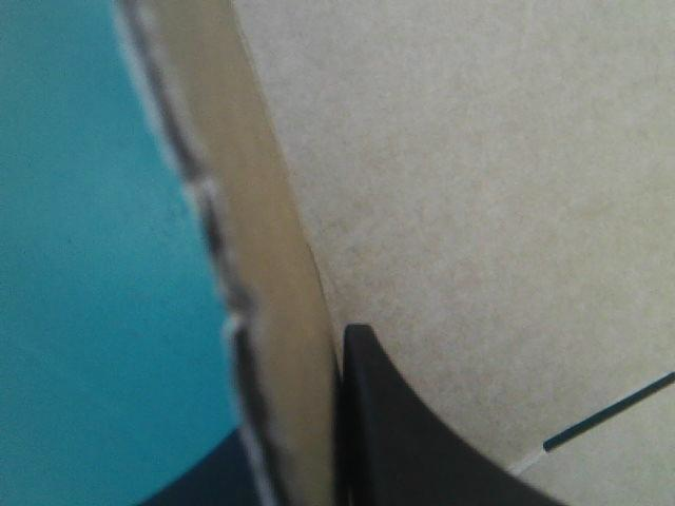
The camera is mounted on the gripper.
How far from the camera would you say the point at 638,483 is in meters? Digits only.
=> 0.218
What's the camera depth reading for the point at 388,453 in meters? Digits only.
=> 0.069
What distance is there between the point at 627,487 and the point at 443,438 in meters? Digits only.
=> 0.197
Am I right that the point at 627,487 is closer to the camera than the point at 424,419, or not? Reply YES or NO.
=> NO
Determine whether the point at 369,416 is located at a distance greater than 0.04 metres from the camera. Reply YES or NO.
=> YES
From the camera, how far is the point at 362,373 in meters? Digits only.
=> 0.093
